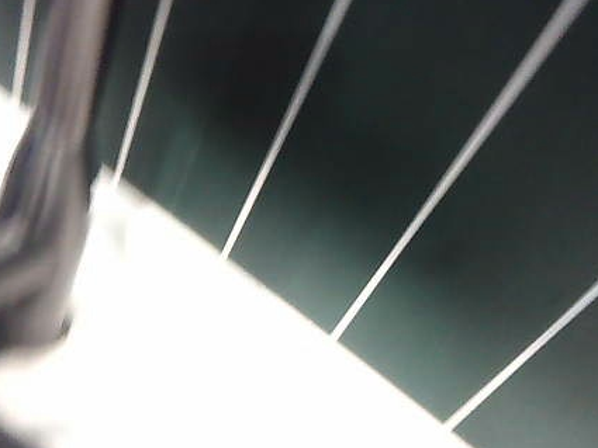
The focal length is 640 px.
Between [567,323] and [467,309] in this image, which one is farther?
[467,309]

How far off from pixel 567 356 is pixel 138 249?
23.5cm

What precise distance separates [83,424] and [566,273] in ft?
0.788

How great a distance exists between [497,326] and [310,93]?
13.7cm

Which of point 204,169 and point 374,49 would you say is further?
point 204,169

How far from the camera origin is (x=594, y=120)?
0.782 feet

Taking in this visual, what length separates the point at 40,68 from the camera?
0.794 feet

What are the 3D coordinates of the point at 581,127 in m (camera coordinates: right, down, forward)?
(0.106, -0.036, 0.241)

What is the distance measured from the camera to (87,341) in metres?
0.354

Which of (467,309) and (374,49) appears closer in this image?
(374,49)

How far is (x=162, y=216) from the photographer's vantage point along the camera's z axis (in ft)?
1.209

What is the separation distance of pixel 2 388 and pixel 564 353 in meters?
0.269

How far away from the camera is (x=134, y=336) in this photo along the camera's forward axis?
36.8 cm

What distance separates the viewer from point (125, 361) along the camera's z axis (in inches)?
13.94

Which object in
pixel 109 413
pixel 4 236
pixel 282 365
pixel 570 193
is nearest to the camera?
pixel 570 193

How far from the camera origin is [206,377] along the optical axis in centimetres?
36.7

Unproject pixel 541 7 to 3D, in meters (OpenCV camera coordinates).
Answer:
(0.086, -0.077, 0.232)

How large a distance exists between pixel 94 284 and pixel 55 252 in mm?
95

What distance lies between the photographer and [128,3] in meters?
0.318

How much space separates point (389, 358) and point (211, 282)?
0.106 metres

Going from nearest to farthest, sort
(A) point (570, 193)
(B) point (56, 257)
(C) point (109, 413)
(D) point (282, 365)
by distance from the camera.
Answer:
(A) point (570, 193)
(B) point (56, 257)
(C) point (109, 413)
(D) point (282, 365)

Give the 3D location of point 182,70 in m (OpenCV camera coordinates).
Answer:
(-0.057, -0.075, 0.319)

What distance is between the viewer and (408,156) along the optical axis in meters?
0.280
